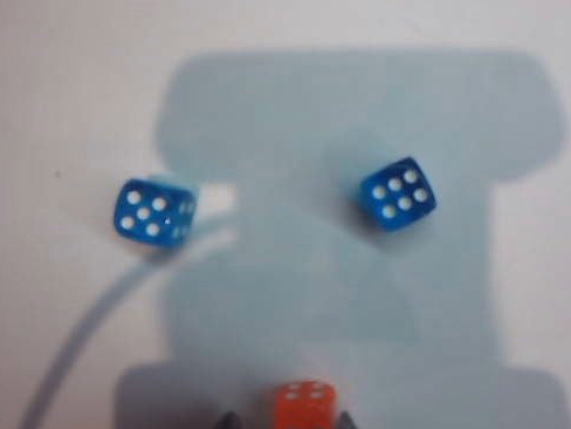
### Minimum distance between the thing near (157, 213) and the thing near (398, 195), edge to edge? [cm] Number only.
3.4

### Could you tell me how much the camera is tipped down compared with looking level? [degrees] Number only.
83

